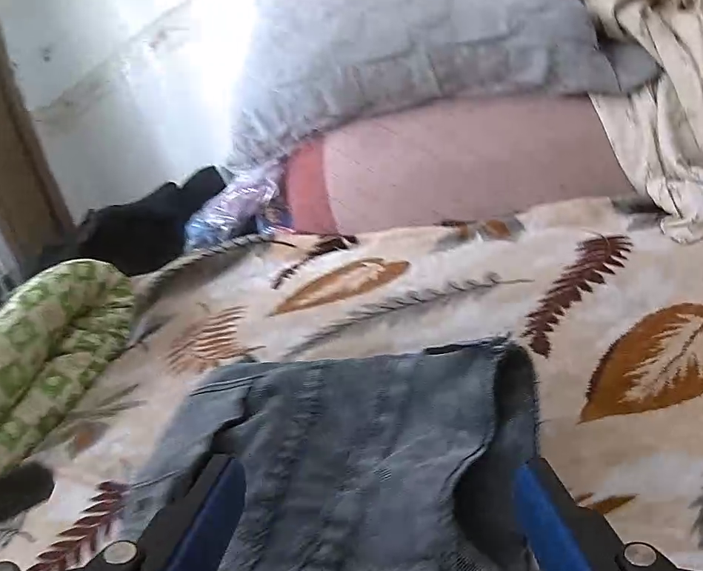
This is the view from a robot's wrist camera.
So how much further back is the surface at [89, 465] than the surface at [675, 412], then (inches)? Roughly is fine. 6
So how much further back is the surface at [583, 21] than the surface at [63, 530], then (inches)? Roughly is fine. 7
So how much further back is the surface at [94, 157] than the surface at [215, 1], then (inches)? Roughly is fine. 13
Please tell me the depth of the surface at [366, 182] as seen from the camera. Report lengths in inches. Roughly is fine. 26
